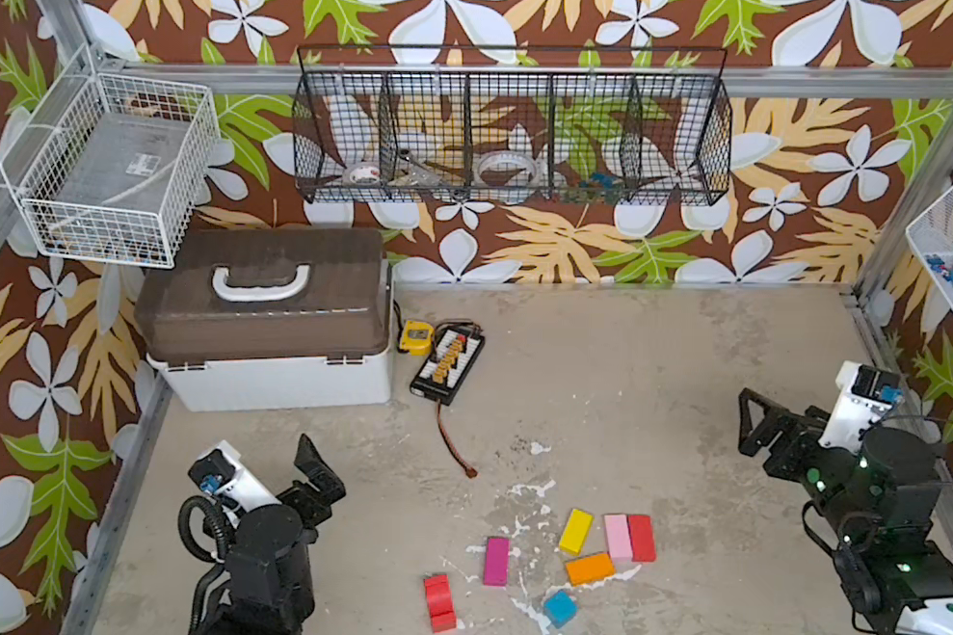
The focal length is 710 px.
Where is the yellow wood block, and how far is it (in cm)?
(576, 530), 93.9 cm
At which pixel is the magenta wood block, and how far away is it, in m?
(498, 559), 0.919 m
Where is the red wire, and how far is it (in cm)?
(471, 472), 100.0 cm
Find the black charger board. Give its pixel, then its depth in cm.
(441, 377), 108.5 cm
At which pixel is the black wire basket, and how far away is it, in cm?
(514, 125), 102.1 cm
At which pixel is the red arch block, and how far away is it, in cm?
(440, 607), 87.8 cm
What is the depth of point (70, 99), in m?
0.869
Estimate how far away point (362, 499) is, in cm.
99.0
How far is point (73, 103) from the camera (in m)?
0.869
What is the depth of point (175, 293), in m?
1.068
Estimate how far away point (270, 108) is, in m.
1.001
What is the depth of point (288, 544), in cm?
61.4
